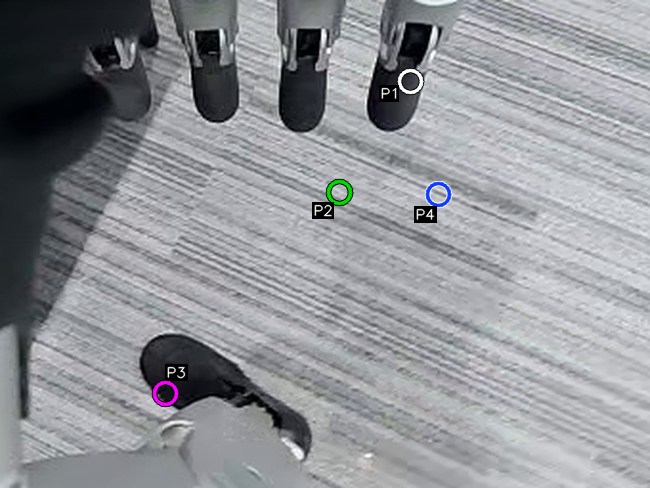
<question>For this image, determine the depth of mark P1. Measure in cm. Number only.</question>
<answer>16.5</answer>
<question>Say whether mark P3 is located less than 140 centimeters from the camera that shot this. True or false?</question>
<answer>true</answer>
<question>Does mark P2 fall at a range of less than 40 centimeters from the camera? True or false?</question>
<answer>false</answer>
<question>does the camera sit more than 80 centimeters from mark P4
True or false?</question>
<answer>false</answer>
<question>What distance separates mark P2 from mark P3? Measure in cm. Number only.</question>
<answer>26.6</answer>
